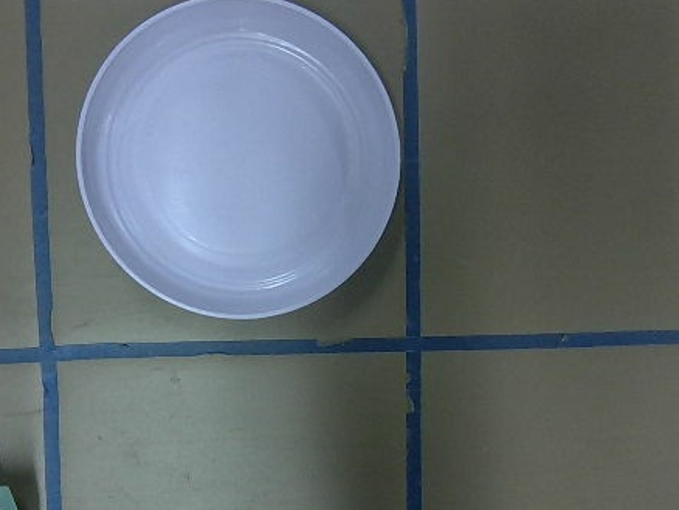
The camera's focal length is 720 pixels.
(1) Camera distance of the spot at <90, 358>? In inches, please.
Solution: 18
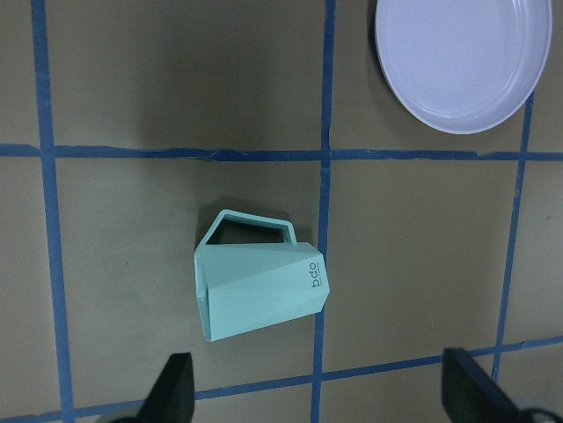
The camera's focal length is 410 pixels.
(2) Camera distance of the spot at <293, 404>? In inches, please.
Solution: 17
